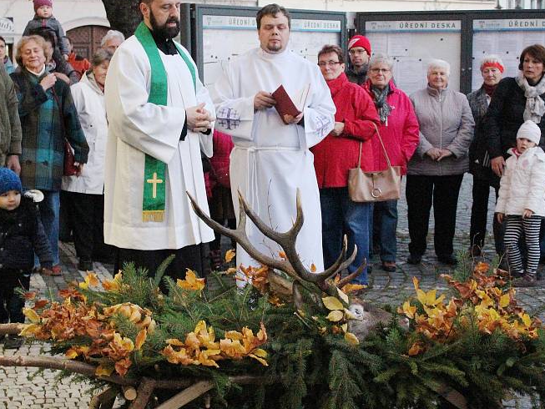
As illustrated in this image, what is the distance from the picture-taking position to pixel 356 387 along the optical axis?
403cm

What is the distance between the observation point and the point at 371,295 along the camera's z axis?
8175mm

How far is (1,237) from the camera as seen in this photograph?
6.70 metres

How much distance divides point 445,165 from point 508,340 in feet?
17.1

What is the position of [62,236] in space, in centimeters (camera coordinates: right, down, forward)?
(-201, 31, 1020)

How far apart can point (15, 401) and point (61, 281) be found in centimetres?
336

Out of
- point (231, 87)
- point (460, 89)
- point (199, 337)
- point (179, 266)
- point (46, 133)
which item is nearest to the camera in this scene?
point (199, 337)

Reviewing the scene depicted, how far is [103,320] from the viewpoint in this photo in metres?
4.19

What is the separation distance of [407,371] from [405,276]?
16.2 ft

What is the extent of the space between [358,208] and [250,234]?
4.72ft

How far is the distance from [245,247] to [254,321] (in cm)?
31

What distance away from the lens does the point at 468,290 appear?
4555 mm

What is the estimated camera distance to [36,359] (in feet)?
12.9

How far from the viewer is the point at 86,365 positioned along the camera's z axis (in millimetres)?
4012

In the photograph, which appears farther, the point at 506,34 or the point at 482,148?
the point at 506,34

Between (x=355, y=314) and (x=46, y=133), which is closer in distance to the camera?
(x=355, y=314)

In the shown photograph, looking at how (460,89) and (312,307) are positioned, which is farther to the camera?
(460,89)

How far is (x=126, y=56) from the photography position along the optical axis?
5.86 m

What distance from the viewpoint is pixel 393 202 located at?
9.17 meters

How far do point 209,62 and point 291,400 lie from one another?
5.73 metres

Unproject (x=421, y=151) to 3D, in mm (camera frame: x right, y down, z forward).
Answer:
(1286, -459, 9315)

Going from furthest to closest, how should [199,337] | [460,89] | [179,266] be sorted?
[460,89], [179,266], [199,337]

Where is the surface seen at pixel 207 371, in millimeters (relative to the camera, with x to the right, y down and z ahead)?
(-244, 626, 4014)
